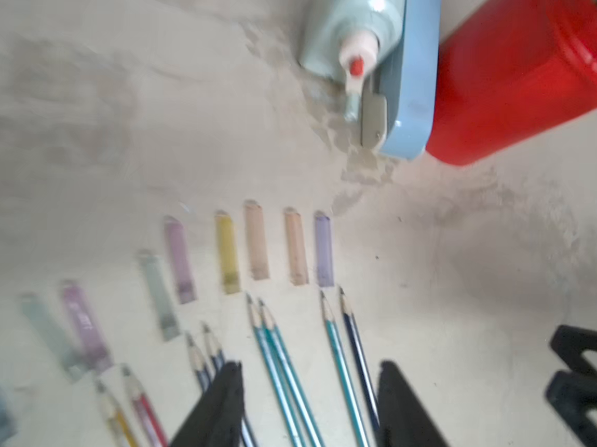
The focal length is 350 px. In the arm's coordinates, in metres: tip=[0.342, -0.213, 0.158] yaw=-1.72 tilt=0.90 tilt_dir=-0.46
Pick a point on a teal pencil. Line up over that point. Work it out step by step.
Teal pencil: pixel (327, 312)
Where the gripper would land: (233, 352)
Offset right in the picture ≈ 0.064 m
Offset up in the picture ≈ 0.023 m
Picture right, in the arm's axes = (cos(yaw), sin(yaw)) = (cos(-1.72), sin(-1.72)) = (-0.149, -0.989)
Picture up, in the arm's axes = (-sin(yaw), cos(yaw)) = (0.989, -0.149)
Move = offset right × picture right + offset up × picture up = 0.064 × (-0.149, -0.989) + 0.023 × (0.989, -0.149) = (0.013, -0.067) m
Target = tip + move = (0.342, -0.213) + (0.013, -0.067) = (0.355, -0.280) m
Distance to move = √(0.013² + (-0.067)²) = 0.068 m
Lined up before the move (within 0.02 m)? 0.068 ≥ 0.02, so no
